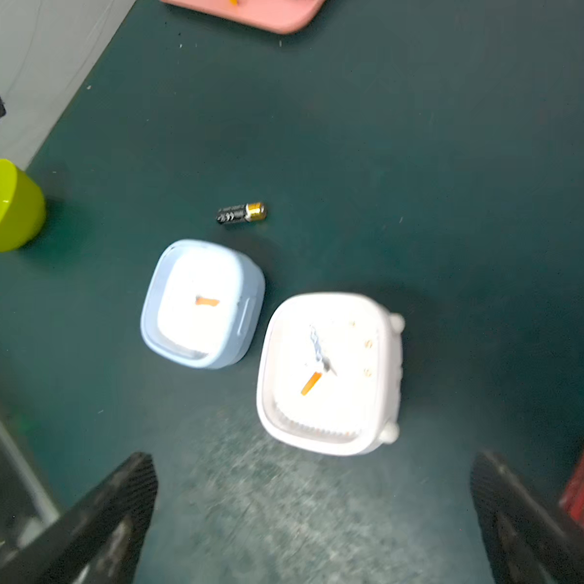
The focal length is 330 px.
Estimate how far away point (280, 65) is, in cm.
37.2
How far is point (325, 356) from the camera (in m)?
0.217
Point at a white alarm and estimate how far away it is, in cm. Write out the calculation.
Pixel: (329, 382)
Opposite edges: (259, 369), (401, 377)
Size in the image = √((401 - 259)² + (377 - 369)²) = 142 px
Actual size ≈ 9.4 cm
Distance = focal length · actual size / size in the image = 330 · 9.4 / 142 = 21.8 cm
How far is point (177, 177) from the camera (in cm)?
37.2
